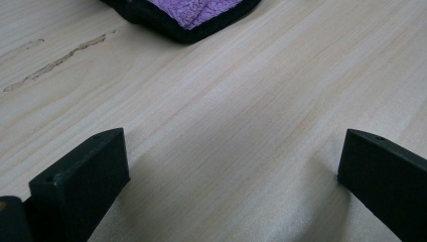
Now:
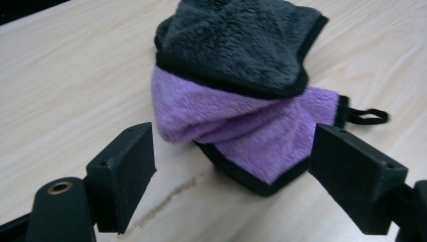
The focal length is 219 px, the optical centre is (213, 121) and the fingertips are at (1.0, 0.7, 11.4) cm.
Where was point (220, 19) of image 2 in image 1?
out of view
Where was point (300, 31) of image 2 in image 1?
out of view
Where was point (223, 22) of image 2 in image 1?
out of view
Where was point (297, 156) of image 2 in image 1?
[219, 8]
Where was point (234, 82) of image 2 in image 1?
out of view
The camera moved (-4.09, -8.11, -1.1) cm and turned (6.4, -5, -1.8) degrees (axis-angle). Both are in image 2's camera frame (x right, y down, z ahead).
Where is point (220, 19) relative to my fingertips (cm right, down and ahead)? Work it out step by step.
In image 1: out of view, so can't triangulate
Estimated depth: about 13.1 cm
Right of the camera = (x - centre x) * depth / focal length = (220 - 213) * 13.1 / 219 = 0.4 cm
Down from the camera = (y - centre y) * depth / focal length = (19 - 121) * 13.1 / 219 = -6.1 cm
From the fingertips = (right, down, depth) - fingertips = (0.4, -6.1, 13.1) - (1.0, 0.7, 11.4) = (-0.6, -6.8, 1.7) cm
Between the fingers? no
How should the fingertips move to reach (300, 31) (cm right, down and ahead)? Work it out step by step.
In image 1: out of view, so can't triangulate
Estimated depth: about 16.0 cm
Right of the camera = (x - centre x) * depth / focal length = (300 - 213) * 16.0 / 219 = 6.4 cm
Down from the camera = (y - centre y) * depth / focal length = (31 - 121) * 16.0 / 219 = -6.6 cm
From the fingertips = (right, down, depth) - fingertips = (6.4, -6.6, 16.0) - (1.0, 0.7, 11.4) = (5.4, -7.3, 4.6) cm
Between the fingers? no
